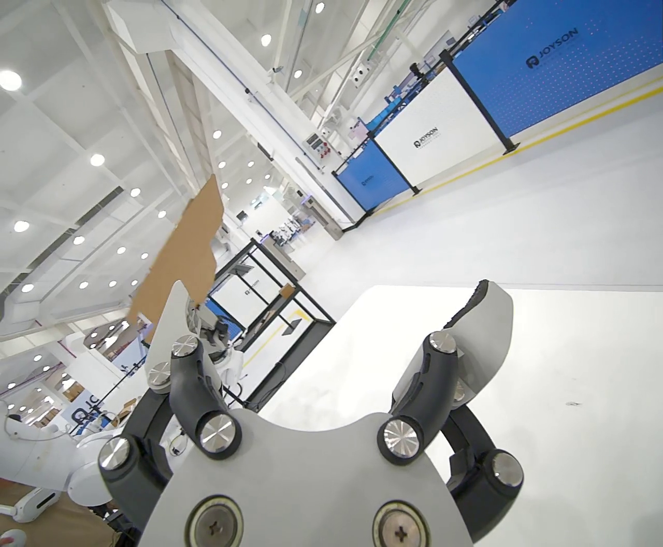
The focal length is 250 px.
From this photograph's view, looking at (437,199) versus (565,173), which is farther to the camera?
(437,199)

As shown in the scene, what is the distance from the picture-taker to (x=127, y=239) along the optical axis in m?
5.271

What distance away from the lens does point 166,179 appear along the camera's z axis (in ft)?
17.031

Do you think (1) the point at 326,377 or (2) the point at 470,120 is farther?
(2) the point at 470,120

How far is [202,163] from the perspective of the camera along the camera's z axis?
17.929ft

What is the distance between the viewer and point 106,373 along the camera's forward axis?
376.0cm

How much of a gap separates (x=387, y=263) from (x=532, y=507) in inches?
93.13

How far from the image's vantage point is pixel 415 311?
0.510 m

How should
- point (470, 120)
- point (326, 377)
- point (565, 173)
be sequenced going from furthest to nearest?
point (470, 120) → point (565, 173) → point (326, 377)

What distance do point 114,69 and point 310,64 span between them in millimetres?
3992

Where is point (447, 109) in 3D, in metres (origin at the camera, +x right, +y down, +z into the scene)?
(1.389, -1.661, 2.441)

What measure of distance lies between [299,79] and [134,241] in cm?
522.5

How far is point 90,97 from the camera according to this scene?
128.77 inches

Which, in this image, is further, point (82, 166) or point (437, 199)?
point (82, 166)

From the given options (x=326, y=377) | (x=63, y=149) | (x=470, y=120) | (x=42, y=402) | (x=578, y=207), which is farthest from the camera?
(x=42, y=402)

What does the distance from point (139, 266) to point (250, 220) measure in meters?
2.899

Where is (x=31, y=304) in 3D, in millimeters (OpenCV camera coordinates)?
(-5154, 627, 4369)

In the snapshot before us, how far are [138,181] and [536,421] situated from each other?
6.034 m

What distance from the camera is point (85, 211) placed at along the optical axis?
4.250 metres

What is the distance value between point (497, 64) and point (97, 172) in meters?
5.480

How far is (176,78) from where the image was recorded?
13.398ft

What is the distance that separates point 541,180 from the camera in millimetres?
1514

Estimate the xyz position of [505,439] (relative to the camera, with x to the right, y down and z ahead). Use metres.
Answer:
(0.198, 0.174, 0.237)
